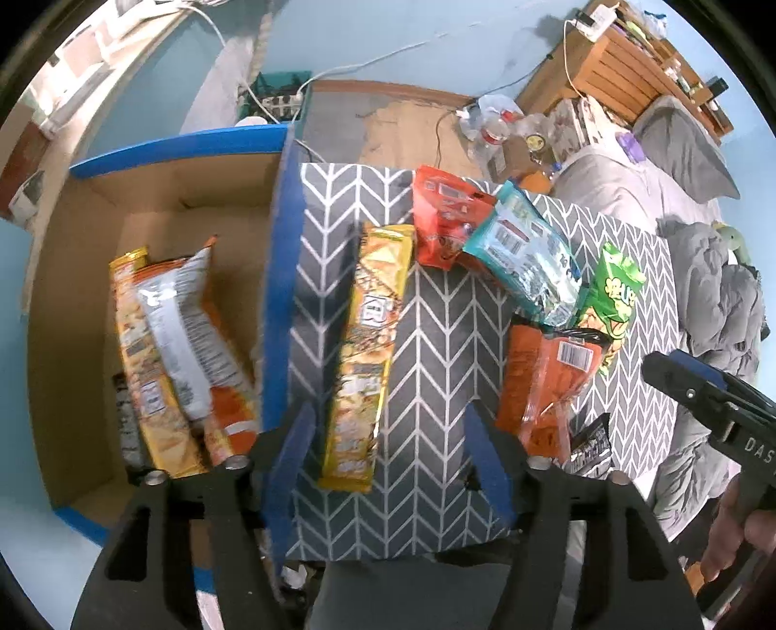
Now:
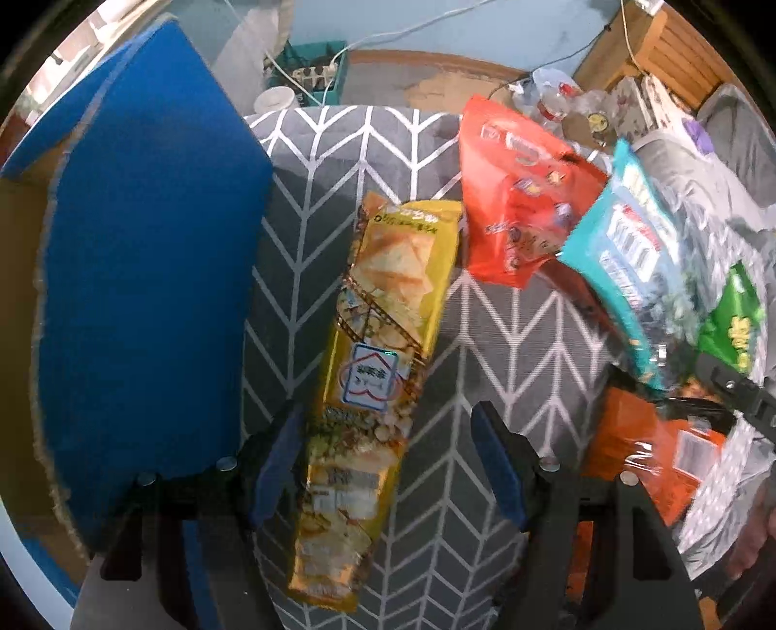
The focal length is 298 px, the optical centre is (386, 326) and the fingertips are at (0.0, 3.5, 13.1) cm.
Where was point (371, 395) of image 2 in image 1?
[374, 320]
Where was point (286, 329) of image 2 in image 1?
[318, 297]
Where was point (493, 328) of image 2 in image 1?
[434, 292]
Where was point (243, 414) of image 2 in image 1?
[291, 356]
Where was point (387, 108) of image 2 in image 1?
[368, 166]
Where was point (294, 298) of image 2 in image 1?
[322, 279]
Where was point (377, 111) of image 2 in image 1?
[363, 169]
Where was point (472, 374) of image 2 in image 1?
[424, 318]
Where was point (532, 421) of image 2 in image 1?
[463, 346]
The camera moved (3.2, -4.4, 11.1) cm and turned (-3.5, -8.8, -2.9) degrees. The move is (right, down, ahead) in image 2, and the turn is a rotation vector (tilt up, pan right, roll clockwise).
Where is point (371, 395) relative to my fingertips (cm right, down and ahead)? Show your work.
Same point in image 1: (374, 320)
Lens distortion: small
Without the rotation = (374, 320) rotated by (3.5, 8.8, 2.9) degrees = (421, 302)
Parallax in y = 302 - 395 = -93 px
Pixels from centre = 302 - 326 = -24 px
Depth = (focal length · move down - pixels from centre · move ahead) / parallax = (298 · (-4.4) - (-24) · 11.1) / (-93) = (-1311.2 - (-266.4)) / (-93) = -1044.8 / (-93) = 11.2 cm
Right of the camera = (x - centre x) · depth / focal length = (371 - 386) · 11.2 / 298 = -0.6 cm
Down from the camera = (y - centre y) · depth / focal length = (395 - 326) · 11.2 / 298 = 2.6 cm
Offset = (right, down, depth) - fingertips = (-0.6, 2.6, 11.2) - (0.0, 3.5, 13.1) = (-0.6, -0.9, -1.9) cm
Between the fingers? maybe
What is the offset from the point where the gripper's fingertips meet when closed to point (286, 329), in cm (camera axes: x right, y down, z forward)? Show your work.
Same point in image 1: (318, 297)
Lens distortion: small
Without the rotation = (318, 297) rotated by (3.5, 8.8, 2.9) degrees = (366, 277)
Parallax in x = 366 - 286 = 80 px
Pixels from centre = 366 - 386 = -20 px
Depth = (focal length · move right - pixels from centre · move ahead) / parallax = (298 · 3.2 - (-20) · 11.1) / 80 = (953.6 - (-222)) / 80 = 1175.6 / 80 = 14.7 cm
Right of the camera ≈ -5.2 cm
Down from the camera ≈ 0.2 cm
Offset = (right, down, depth) - fingertips = (-5.2, 0.2, 14.7) - (0.0, 3.5, 13.1) = (-5.2, -3.3, 1.6) cm
Between the fingers? no
